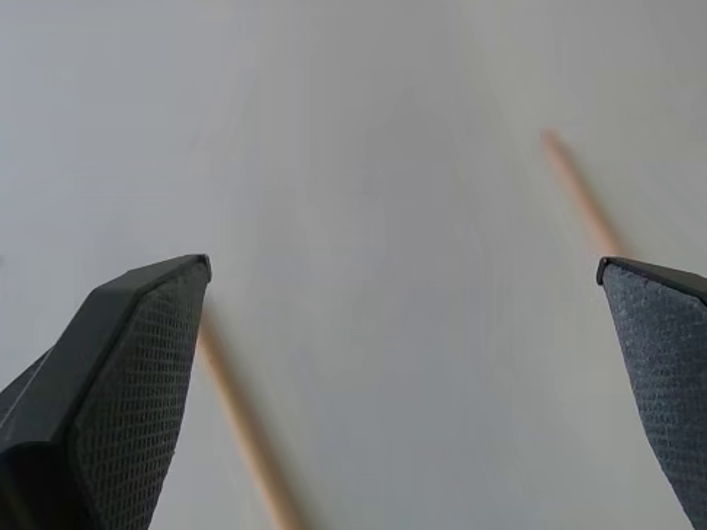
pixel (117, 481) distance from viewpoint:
2.6 in
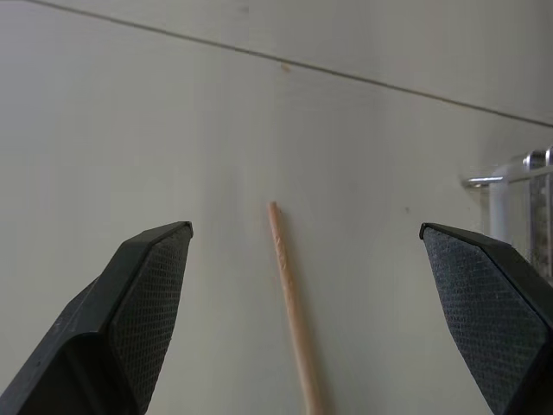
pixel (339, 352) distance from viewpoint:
6.6 in
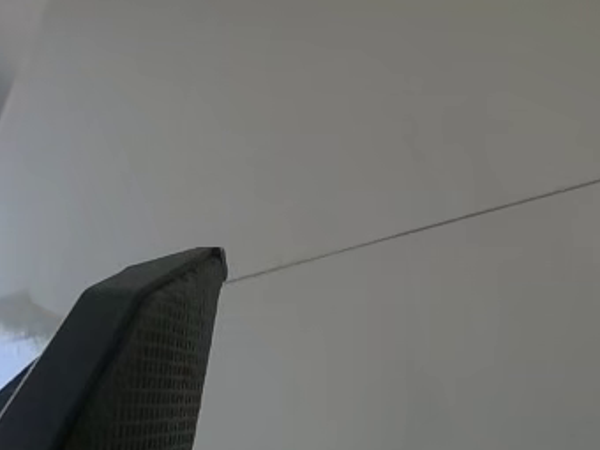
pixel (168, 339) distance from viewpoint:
3.2 in
